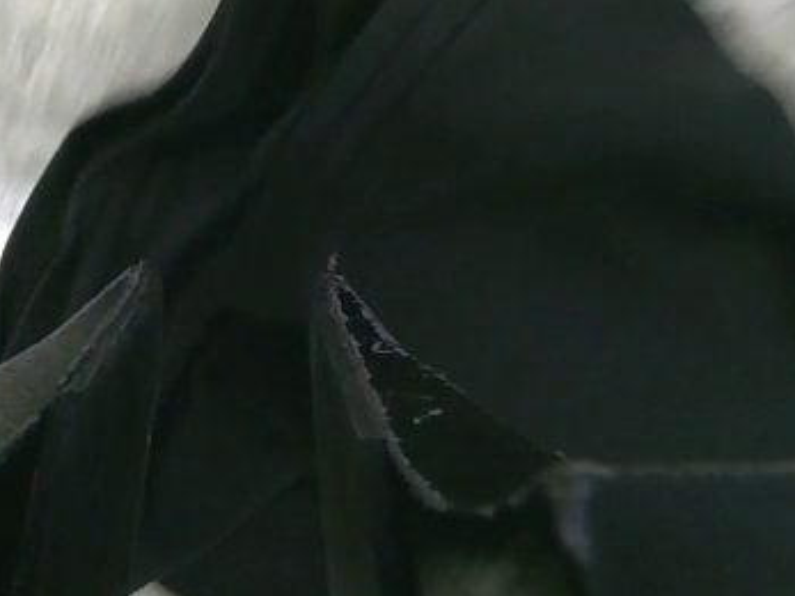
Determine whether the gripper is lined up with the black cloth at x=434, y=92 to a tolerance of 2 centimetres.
No.
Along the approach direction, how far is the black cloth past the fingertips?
4.7 centimetres.
